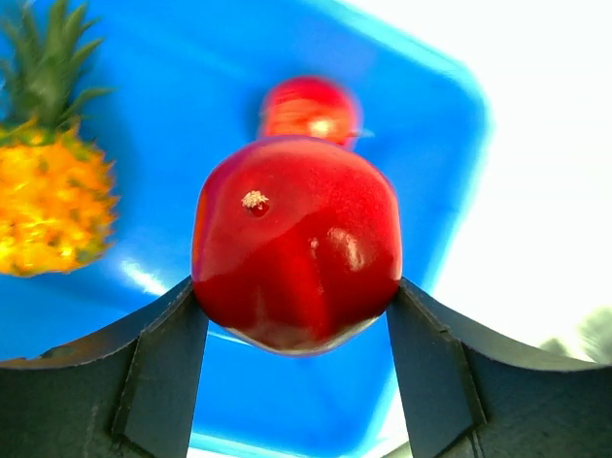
Question: Which sits in front relative to the camera, the blue tray seen at (189, 55) or the pineapple seen at (48, 201)?
Answer: pineapple

Question: How far does the camera sit from the spot at pixel (36, 28) in centimetres? Digits only.
Answer: 28.3

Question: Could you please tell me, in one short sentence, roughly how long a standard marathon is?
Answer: A standard marathon is about 42.2 kilometres long.

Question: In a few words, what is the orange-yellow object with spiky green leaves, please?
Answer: A pineapple, possibly a toy

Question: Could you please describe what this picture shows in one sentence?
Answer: A gripper with two dark fingers holds a shiny red fruit-like object above a blue tray containing a pineapple and another red object.

Question: farther from camera: the spot at pixel (454, 416) than the spot at pixel (19, 103)?
Answer: No.

Question: The blue tray seen at (189, 55) is how far from the pineapple seen at (48, 201) in centimetres? Digits only.
Answer: 17.7

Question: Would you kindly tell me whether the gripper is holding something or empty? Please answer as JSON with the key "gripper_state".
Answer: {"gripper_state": "holding something"}

